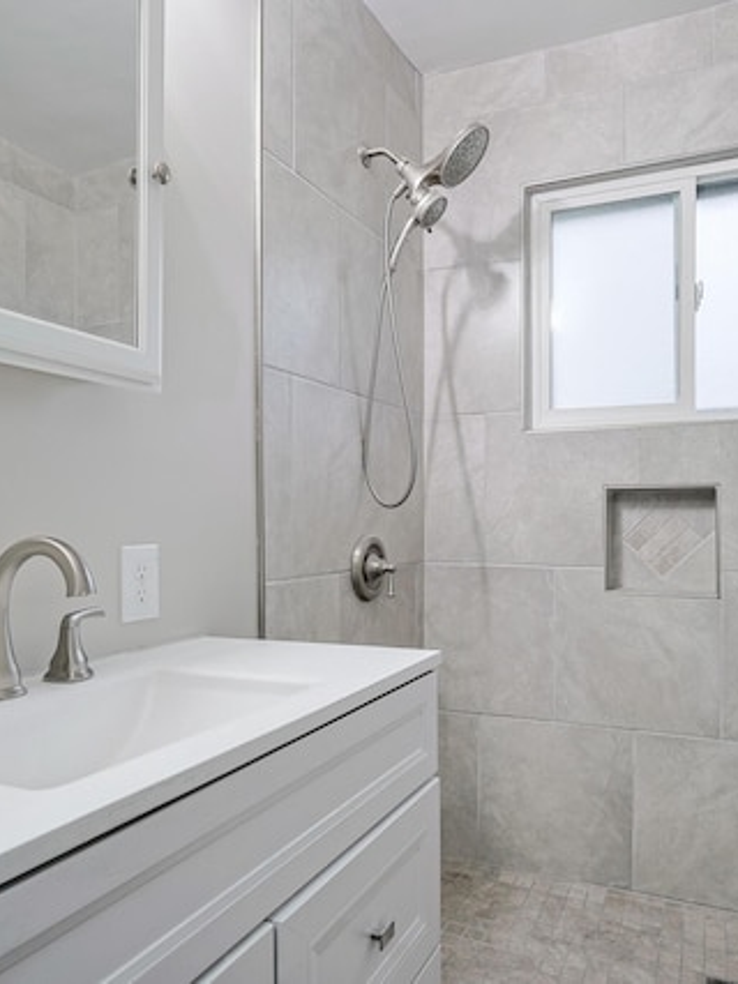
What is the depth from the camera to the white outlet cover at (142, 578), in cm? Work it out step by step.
Opposite edges: (140, 544), (140, 621)
True size across the view ≈ 12.4 cm
Apparent size = 621 - 544 = 77 px
Focal length ≈ 720 px
Depth = focal length × true size / apparent size = 720 × 12.4 / 77 = 115.9 cm
